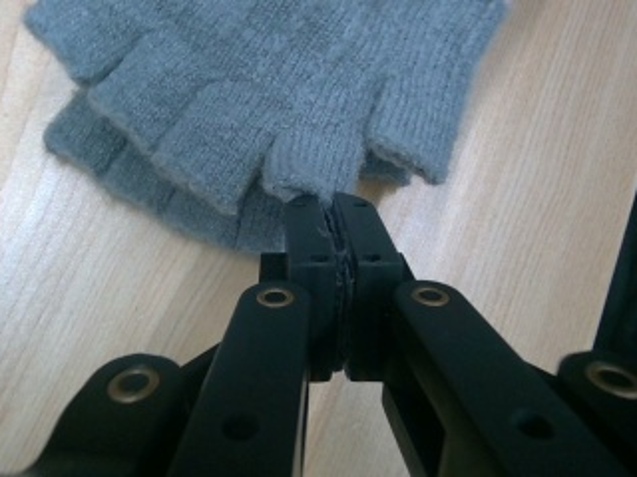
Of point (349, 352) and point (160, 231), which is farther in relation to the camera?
point (160, 231)

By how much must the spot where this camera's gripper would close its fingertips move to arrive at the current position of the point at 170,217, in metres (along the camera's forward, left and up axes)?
(0.025, 0.046, 0.002)

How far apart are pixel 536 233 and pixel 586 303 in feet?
0.104

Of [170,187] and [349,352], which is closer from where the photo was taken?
[349,352]

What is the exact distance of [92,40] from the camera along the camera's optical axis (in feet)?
0.423

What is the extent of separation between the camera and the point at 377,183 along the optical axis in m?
0.155

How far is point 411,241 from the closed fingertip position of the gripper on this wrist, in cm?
5.8

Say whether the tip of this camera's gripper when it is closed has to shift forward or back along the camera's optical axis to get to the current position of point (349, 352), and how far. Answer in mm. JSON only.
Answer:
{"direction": "back", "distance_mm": 21}

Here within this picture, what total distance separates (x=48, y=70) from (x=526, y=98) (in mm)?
175

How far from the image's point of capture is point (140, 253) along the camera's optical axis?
13.8 cm

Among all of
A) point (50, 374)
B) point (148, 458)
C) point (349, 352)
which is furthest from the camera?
point (50, 374)

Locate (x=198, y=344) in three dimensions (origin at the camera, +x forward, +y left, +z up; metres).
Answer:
(0.137, 0.039, -0.034)

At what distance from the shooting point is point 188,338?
13.7 centimetres

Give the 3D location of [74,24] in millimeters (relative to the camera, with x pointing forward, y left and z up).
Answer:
(129, 76, 66)

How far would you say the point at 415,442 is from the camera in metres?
0.073

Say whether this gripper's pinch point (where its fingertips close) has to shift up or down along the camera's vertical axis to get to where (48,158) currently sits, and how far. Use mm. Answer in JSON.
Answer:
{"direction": "up", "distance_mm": 22}

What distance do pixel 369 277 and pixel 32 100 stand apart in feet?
0.425

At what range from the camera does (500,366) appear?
0.061 metres

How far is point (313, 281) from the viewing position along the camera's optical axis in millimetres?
83

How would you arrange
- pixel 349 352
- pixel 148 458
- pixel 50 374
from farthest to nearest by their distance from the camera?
pixel 50 374, pixel 349 352, pixel 148 458

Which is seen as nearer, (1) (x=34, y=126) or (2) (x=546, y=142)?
(1) (x=34, y=126)

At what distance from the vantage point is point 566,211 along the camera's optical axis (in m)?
0.169

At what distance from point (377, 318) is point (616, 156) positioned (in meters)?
0.149

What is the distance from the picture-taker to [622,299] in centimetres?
17.4

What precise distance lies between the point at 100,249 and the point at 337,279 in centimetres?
9.0

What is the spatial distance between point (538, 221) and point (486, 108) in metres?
0.047

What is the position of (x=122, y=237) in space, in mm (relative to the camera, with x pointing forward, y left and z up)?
(137, 64, 0)
